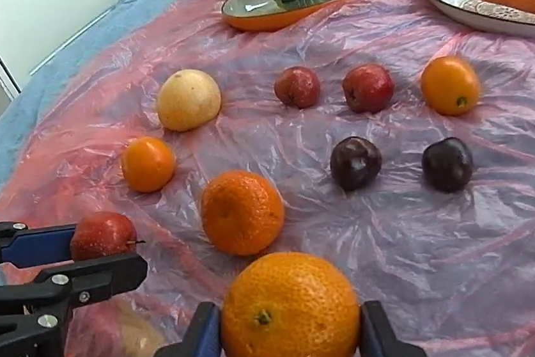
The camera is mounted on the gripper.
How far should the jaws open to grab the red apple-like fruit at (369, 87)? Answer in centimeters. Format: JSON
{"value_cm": 3.5}
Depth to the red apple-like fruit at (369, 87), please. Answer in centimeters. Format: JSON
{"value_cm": 25.0}
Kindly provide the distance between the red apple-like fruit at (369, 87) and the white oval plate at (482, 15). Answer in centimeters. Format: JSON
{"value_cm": 15.0}
